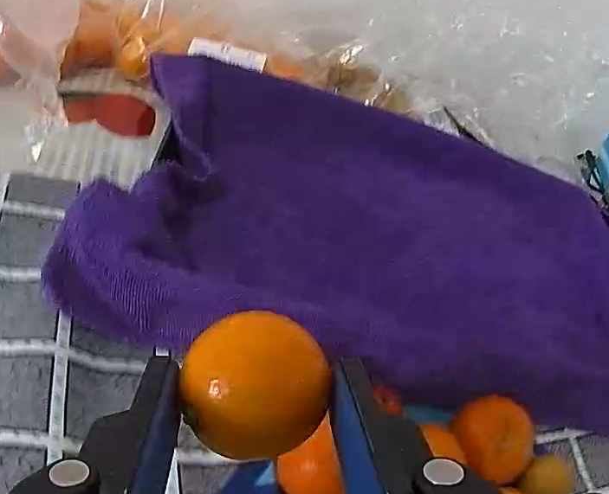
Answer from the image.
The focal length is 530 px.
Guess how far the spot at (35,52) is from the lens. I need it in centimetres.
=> ~26.2 centimeters
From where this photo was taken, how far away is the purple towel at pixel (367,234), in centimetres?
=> ~31.1 centimeters
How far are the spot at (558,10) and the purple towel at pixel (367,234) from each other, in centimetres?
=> ~38.4 centimeters
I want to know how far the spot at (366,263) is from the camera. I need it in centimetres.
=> ~28.9 centimeters
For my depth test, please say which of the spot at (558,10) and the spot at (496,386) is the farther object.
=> the spot at (558,10)
